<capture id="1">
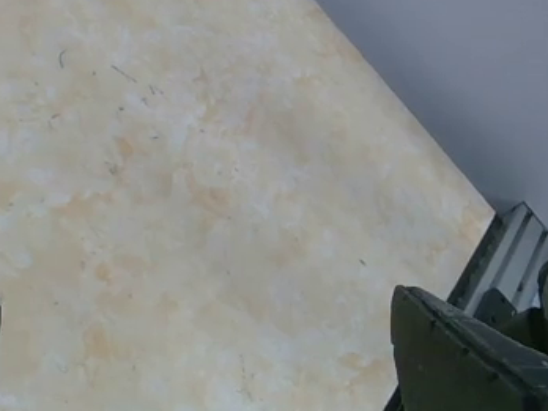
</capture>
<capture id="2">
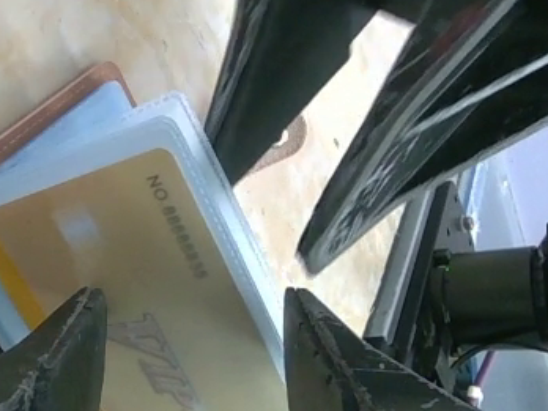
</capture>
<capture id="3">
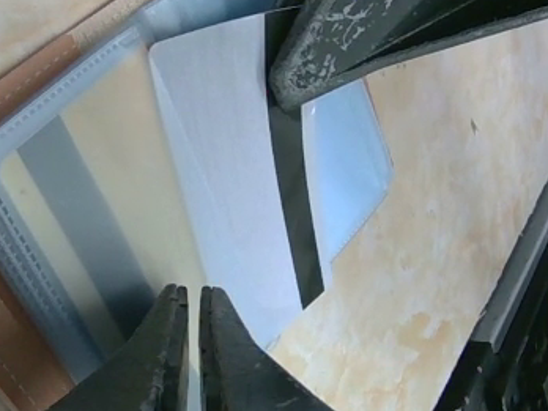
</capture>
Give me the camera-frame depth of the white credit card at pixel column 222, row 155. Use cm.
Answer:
approximately 16.7 cm
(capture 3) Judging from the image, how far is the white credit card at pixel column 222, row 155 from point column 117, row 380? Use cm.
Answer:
approximately 8.6 cm
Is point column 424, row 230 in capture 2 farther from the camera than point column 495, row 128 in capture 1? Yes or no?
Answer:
no
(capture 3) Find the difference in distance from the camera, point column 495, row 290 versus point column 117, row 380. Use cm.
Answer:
approximately 29.7 cm
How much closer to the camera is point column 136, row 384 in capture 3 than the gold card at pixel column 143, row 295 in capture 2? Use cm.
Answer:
5.7 cm
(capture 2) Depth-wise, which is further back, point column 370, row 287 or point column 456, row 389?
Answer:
point column 456, row 389
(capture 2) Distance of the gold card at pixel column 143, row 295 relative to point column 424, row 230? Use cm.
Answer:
approximately 32.6 cm
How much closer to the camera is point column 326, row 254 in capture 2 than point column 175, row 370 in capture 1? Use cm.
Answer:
26.5 cm
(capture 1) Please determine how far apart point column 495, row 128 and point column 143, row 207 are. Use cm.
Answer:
approximately 54.9 cm
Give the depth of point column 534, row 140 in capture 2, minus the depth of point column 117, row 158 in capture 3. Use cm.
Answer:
57.7 cm
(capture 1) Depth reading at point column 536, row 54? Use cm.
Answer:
approximately 82.4 cm
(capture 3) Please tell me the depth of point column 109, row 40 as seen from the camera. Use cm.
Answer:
approximately 13.9 cm
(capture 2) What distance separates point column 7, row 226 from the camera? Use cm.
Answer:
approximately 14.2 cm
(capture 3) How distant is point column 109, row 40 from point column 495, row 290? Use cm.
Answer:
approximately 30.2 cm
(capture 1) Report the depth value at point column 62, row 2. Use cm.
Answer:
approximately 53.6 cm
